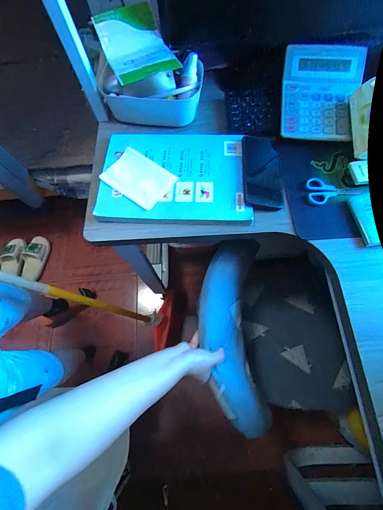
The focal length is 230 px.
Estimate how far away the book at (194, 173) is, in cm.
47.2
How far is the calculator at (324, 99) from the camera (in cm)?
49.2
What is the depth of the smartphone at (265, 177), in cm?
46.7
